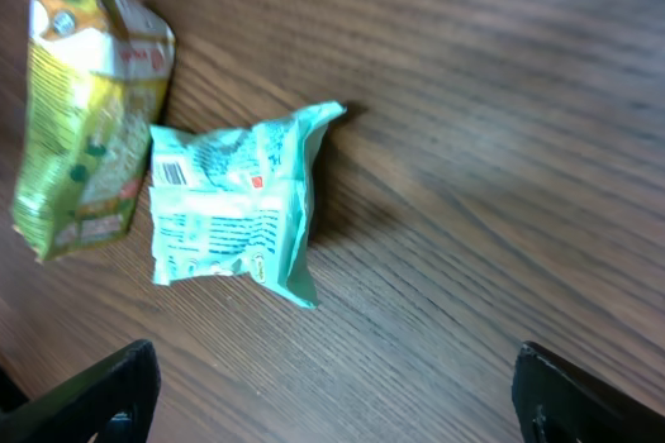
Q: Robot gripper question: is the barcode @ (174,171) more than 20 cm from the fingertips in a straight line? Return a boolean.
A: false
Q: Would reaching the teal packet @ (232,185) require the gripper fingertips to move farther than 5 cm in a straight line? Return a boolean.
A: true
